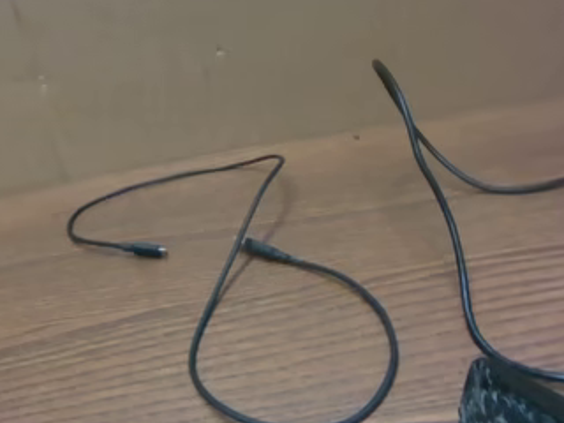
Of pixel [392, 117] and pixel [267, 282], the one farther from the camera is pixel [392, 117].
Measured from the camera, pixel [295, 171] is 567 mm away.
The range from the camera to pixel [483, 124] is 603 mm.
Depth comparison of pixel [512, 117] and pixel [318, 326]: the farther is pixel [512, 117].
The camera depth at pixel [547, 337] is 350 mm.
The vector from pixel [483, 124] to pixel [267, 282] has a length of 310 mm.
